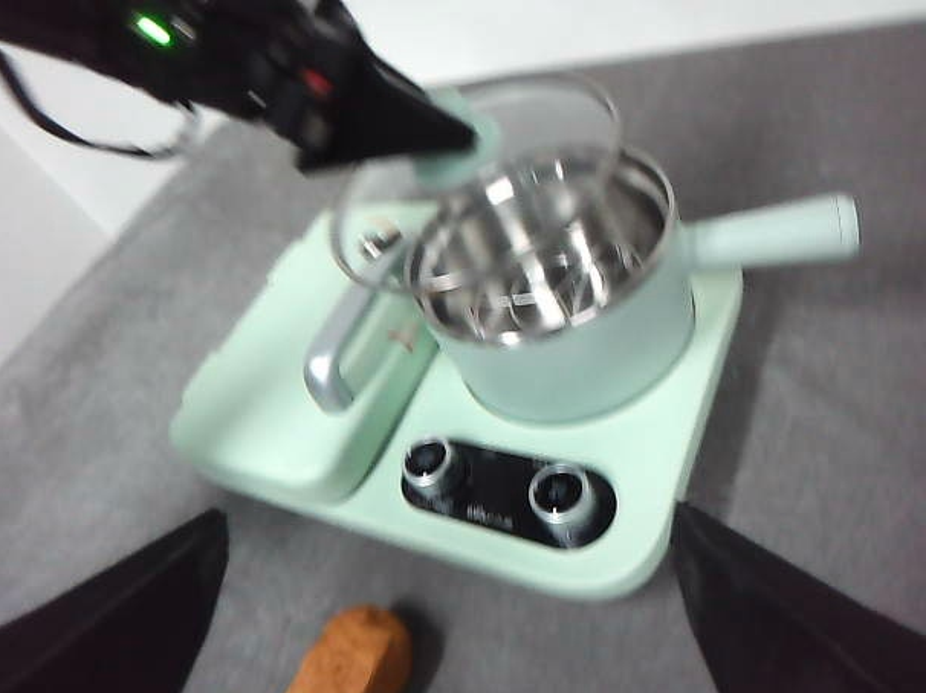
Quick one: gripper-relative move to the potato, all three components (inches)? Just the number. Positive means left and up and forward.
Answer: 2.2, -8.7, 7.4
